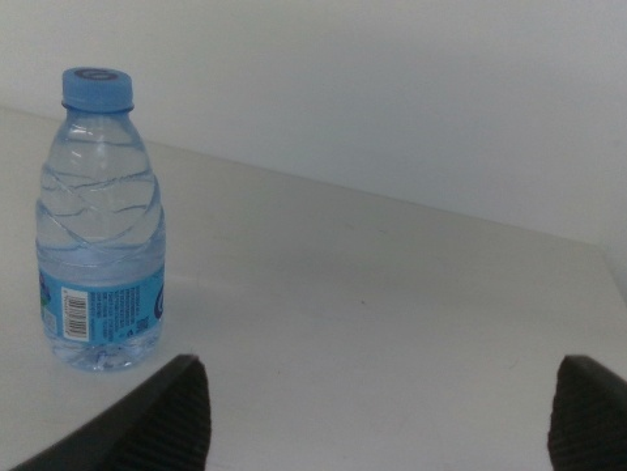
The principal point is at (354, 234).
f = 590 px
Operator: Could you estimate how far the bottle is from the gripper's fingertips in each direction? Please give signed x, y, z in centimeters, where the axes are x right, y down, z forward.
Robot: -13.7, -4.1, 18.6
